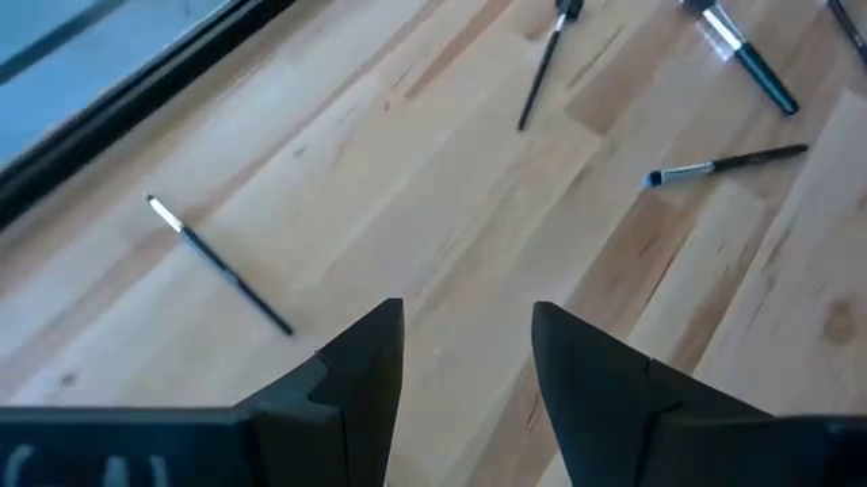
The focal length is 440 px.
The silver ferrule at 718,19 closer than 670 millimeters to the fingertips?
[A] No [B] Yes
B
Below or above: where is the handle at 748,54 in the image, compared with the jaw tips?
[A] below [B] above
B
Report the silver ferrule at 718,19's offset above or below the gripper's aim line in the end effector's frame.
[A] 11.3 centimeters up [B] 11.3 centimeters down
A
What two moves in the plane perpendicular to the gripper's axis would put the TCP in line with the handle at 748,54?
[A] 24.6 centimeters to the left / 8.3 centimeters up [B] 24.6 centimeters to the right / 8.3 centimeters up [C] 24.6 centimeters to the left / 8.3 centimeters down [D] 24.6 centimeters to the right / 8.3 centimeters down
B
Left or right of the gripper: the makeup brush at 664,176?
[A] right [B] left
A
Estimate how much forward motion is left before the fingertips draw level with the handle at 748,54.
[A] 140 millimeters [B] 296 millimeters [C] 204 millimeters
B
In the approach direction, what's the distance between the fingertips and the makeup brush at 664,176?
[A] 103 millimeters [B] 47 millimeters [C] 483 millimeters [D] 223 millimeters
D
